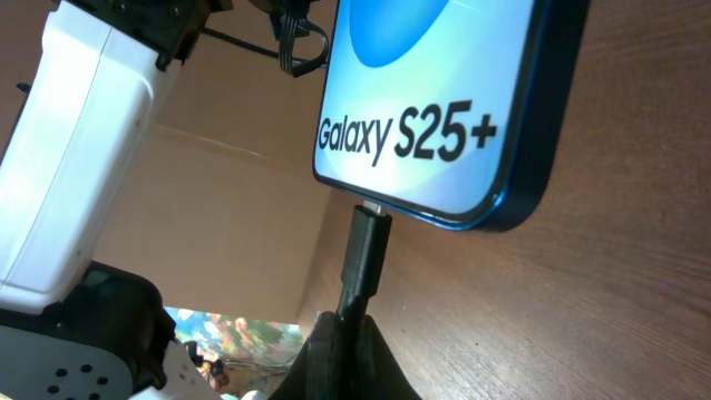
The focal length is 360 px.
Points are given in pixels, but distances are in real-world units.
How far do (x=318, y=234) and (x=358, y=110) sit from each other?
2.849 ft

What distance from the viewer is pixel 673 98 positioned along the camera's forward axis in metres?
0.24

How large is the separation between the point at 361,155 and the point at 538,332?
285 mm

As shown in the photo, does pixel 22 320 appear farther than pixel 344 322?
Yes

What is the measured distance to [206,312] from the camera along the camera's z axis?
2.947 ft

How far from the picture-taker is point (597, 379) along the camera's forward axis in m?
0.24

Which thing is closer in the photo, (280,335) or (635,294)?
(635,294)

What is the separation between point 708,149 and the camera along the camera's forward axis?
0.717 feet

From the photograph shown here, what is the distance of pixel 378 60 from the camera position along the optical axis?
0.08 m

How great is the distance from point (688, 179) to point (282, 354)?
9.657ft

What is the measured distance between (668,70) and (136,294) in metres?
0.42

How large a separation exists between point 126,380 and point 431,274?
324mm

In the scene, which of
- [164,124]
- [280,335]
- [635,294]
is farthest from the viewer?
[280,335]

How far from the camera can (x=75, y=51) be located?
189 mm

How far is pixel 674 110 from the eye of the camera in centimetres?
24.0

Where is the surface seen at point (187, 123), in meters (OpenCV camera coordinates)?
(-0.374, -0.172, 0.800)

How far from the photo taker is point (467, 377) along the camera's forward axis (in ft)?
1.16

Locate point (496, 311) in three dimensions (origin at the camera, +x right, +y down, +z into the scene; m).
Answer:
(0.132, 0.105, 0.340)

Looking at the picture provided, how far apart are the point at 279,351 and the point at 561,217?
9.328 feet

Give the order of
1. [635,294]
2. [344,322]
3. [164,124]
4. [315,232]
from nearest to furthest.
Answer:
[344,322], [635,294], [164,124], [315,232]

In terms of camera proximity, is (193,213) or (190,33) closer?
(190,33)

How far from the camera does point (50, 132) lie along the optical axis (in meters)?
0.20

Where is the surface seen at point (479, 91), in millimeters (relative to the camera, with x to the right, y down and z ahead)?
(17, -15, 50)
